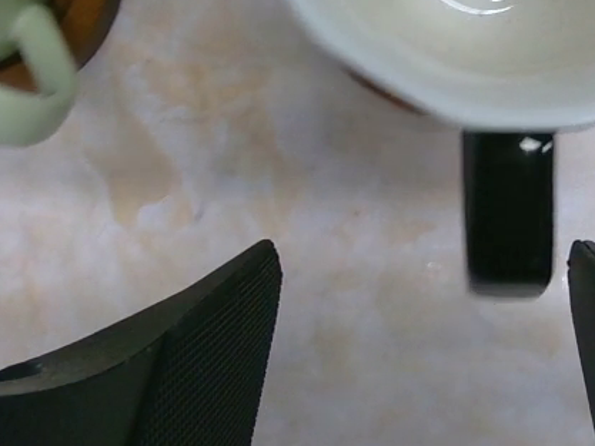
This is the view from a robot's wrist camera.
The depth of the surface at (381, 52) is ninety-one millimetres.
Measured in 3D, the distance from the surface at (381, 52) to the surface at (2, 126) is ninety-six millimetres.
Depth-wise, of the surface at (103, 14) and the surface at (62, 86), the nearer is the surface at (62, 86).
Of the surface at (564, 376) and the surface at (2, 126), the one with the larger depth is the surface at (564, 376).
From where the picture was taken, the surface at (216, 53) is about two hundred sixteen millimetres away.
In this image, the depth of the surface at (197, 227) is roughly two hundred thirty-six millimetres.
